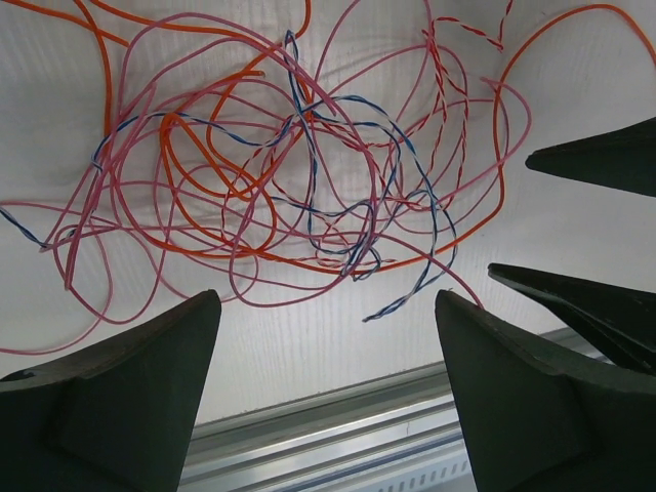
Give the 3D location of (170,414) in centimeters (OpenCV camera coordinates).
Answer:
(-3.8, 4.1, 10.7)

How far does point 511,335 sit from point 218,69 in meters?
0.146

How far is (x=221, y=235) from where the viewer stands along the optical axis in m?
0.202

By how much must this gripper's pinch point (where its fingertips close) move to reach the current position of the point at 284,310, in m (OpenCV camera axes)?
(-0.016, 0.014, 0.087)

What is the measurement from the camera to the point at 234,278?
0.710ft

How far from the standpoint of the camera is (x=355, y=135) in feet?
0.633

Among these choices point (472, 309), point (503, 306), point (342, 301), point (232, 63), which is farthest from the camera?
point (503, 306)

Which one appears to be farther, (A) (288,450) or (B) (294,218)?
(A) (288,450)

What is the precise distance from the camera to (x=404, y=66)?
183 mm

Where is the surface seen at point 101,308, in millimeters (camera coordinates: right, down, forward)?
(-107, 25, 205)

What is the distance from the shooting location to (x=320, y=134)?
18.9 cm

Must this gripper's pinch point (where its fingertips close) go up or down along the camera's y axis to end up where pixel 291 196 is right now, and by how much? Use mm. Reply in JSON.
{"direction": "up", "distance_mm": 47}

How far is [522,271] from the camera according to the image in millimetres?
173

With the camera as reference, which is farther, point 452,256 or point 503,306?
point 503,306

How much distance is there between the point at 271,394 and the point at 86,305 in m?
0.127

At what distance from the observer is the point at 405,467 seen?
363 mm

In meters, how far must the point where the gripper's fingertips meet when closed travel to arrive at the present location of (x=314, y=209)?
0.071

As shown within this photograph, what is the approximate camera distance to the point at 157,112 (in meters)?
0.167

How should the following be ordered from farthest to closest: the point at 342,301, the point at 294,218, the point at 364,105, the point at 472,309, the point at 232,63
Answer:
the point at 342,301, the point at 294,218, the point at 364,105, the point at 232,63, the point at 472,309

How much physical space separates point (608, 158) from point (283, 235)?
0.489 ft

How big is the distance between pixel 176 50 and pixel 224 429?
0.231 meters

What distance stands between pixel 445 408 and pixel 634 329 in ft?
0.740

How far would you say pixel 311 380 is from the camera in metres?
0.273

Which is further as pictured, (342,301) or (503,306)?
(503,306)

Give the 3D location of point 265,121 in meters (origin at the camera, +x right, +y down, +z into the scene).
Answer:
(-0.022, -0.060, 0.179)

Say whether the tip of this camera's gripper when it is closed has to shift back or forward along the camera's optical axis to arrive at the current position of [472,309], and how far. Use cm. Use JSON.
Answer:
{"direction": "back", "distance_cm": 3.2}

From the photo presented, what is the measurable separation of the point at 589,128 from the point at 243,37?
0.200m
